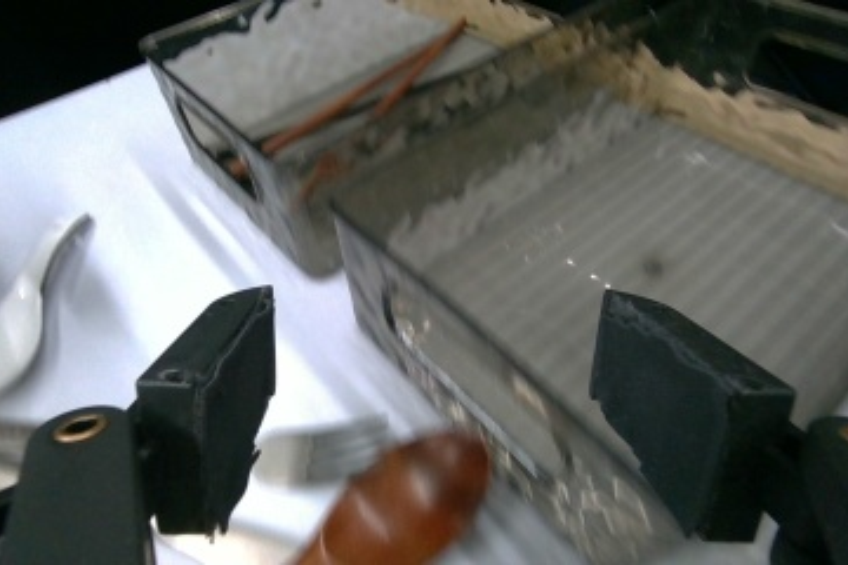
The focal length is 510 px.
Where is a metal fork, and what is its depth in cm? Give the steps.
Location: (319, 453)
Edge pixels: (316, 427), (326, 480)
Size in the image = sqrt((326 - 316)**2 + (480 - 427)**2) = 54 px
Actual size ~ 2.1 cm
Distance = focal length * actual size / size in the image = 510 * 2.1 / 54 = 19.8 cm
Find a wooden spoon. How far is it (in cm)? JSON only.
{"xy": [403, 512], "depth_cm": 17.3}
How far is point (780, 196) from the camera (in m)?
0.271
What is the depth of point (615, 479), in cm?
12.4
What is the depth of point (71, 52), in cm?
51.1
